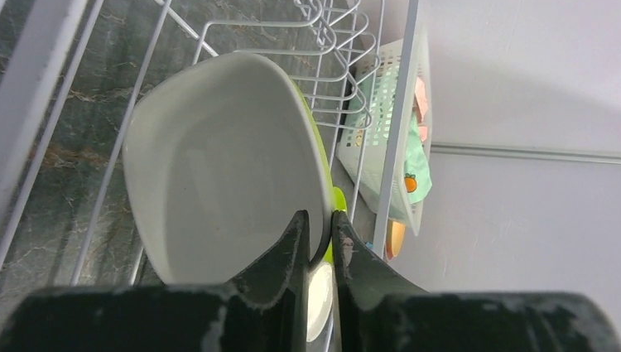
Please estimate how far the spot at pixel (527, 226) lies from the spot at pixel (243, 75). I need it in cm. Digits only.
105.3
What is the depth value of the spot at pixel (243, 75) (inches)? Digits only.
6.4
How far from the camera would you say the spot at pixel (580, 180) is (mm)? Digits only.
954
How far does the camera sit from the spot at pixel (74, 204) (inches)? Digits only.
7.1
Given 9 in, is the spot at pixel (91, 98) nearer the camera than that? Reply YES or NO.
YES
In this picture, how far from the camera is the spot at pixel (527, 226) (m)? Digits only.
0.978
